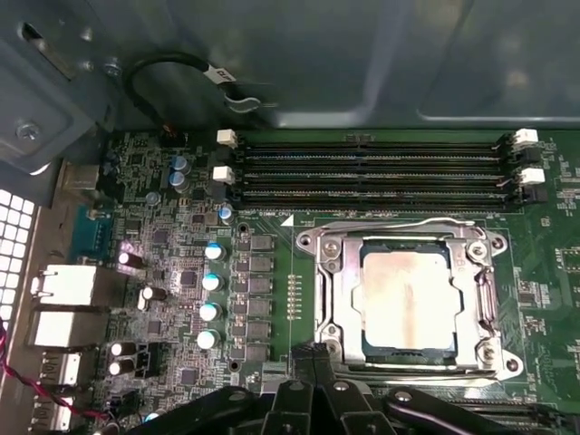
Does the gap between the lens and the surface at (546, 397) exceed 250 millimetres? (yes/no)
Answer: No.
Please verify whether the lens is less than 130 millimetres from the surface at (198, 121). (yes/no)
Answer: No.
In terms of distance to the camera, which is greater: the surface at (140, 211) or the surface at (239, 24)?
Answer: The surface at (140, 211).
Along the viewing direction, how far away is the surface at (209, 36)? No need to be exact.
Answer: 140 millimetres.
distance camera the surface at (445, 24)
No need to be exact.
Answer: 129 millimetres.
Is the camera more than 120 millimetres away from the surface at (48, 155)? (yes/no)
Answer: Yes.
